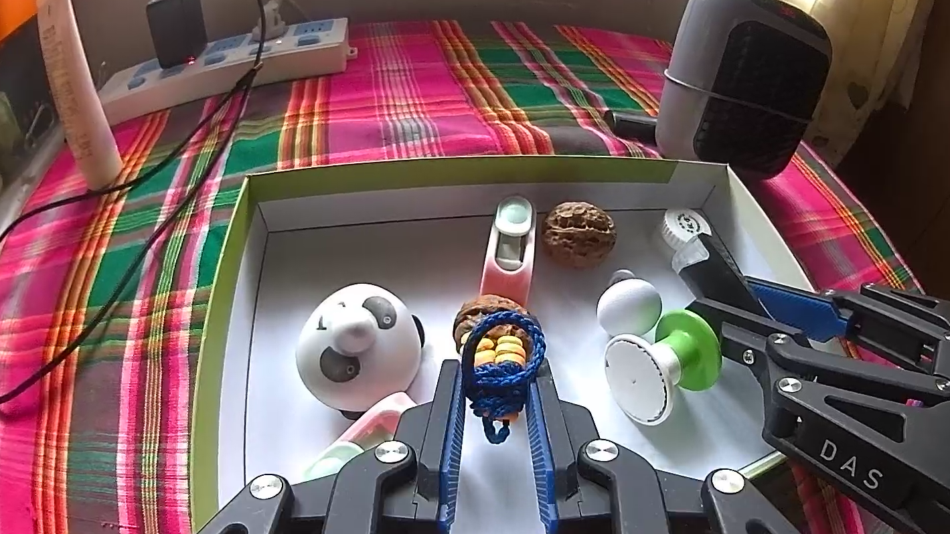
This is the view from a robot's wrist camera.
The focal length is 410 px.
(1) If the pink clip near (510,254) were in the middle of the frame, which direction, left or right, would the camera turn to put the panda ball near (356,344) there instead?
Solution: left
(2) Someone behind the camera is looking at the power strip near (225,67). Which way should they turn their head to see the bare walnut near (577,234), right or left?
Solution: right
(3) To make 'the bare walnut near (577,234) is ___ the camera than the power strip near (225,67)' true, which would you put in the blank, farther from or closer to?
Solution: closer to
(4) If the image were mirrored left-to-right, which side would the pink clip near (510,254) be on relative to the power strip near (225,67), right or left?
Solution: left
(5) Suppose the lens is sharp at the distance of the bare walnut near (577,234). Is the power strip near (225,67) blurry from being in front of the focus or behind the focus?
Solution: behind the focus
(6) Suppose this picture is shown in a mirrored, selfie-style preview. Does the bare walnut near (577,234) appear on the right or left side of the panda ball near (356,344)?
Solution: left
